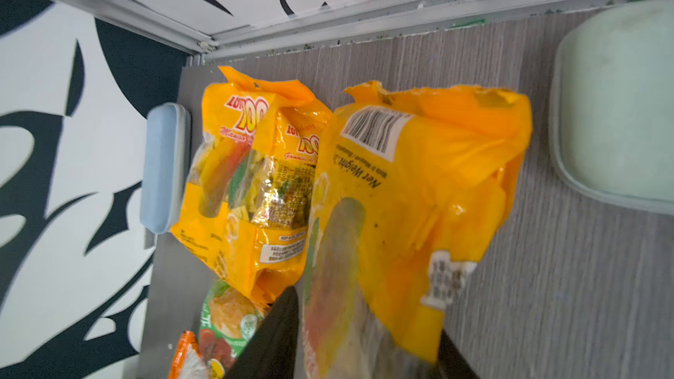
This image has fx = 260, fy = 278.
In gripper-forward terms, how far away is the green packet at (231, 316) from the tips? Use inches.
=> 3.3
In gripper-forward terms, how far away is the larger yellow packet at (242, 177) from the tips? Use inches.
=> 4.6
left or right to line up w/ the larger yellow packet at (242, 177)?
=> left
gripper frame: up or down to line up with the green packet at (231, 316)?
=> down
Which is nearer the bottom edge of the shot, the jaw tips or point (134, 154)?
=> the jaw tips
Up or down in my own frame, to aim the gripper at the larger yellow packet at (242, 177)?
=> down
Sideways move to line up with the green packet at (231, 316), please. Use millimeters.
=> 103 to the left
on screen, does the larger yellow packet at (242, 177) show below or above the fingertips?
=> above
